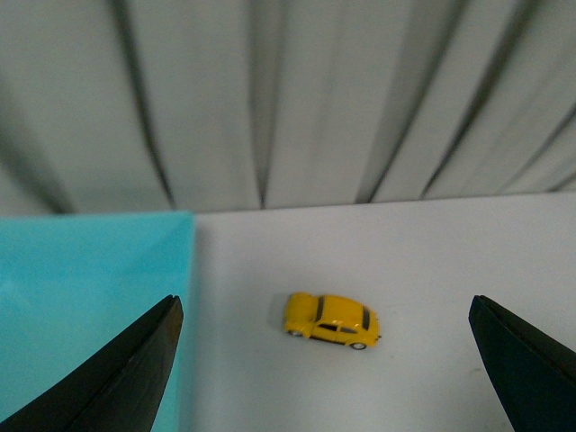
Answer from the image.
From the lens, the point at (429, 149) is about 46.0 cm away.
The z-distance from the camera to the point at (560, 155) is 50.6 cm.
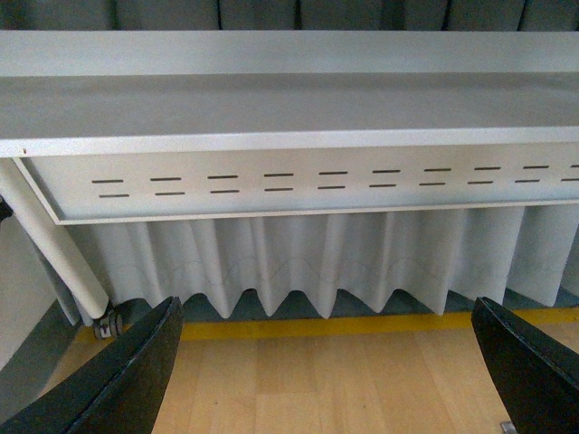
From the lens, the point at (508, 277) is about 83.0 cm away.
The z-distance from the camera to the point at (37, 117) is 43.1 cm.
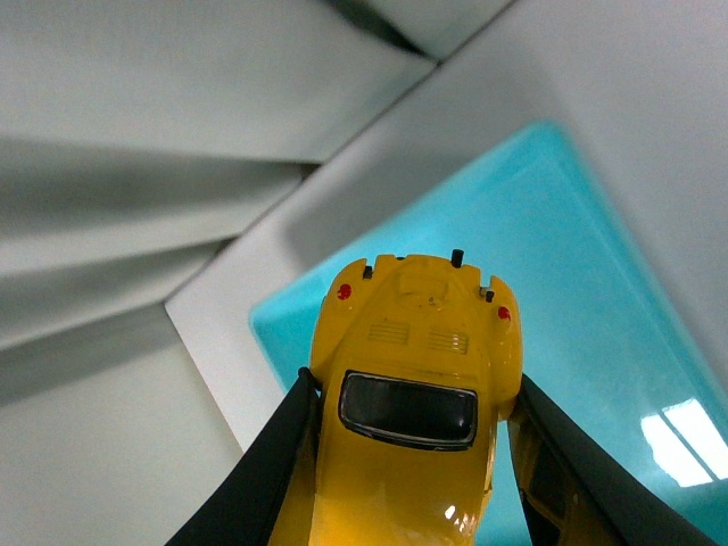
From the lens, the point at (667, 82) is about 28.1 cm away.
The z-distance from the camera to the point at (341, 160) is 38.0 cm.
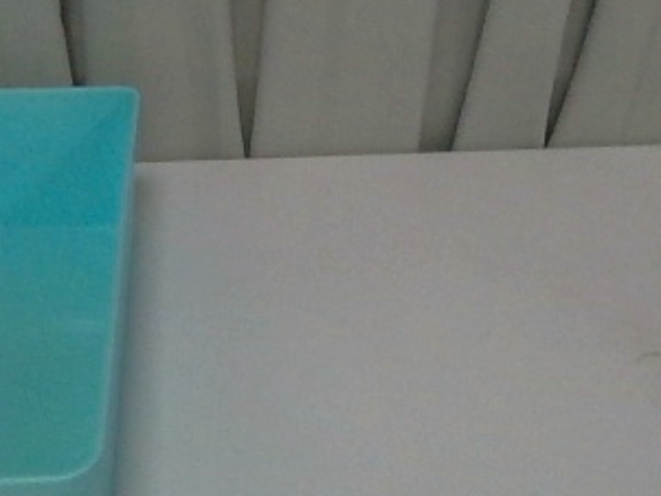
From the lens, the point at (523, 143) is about 68.4 cm away.
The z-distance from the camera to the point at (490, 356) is 50.8 cm.
